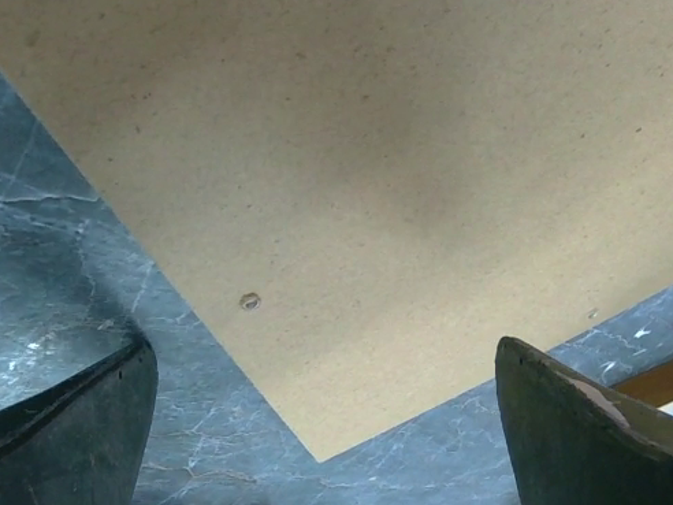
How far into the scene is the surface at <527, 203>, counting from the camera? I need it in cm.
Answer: approximately 15.8 cm
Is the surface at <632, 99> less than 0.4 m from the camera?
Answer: yes
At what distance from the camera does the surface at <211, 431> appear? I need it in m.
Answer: approximately 0.186 m
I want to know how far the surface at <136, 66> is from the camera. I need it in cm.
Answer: approximately 9.6 cm
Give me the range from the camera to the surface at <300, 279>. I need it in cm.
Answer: approximately 14.3 cm
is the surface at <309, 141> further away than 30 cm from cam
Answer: no
